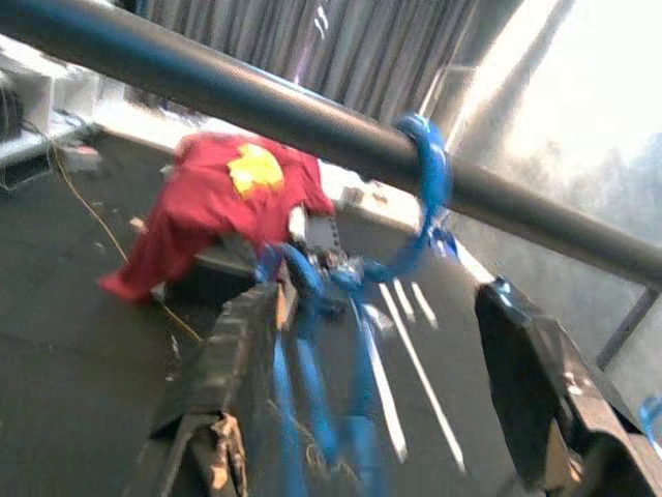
Estimate how far from the lens the spot at <239, 224> is. A rough figure will do.
=> 1080 millimeters
Estimate how far from the lens the spot at <504, 428> is. A rough figure will do.
=> 87 millimeters
Estimate how far from the lens the spot at <495, 343> is. A rough figure will do.
=> 89 millimeters
Estimate how far from the lens the spot at <558, 346> is. A rough figure will do.
=> 74 millimeters
Estimate how far from the lens the spot at <266, 220> is. A rough figure will do.
=> 1104 millimeters
Estimate how far from the lens the spot at <609, 427> is. A rough figure will do.
=> 61 millimeters
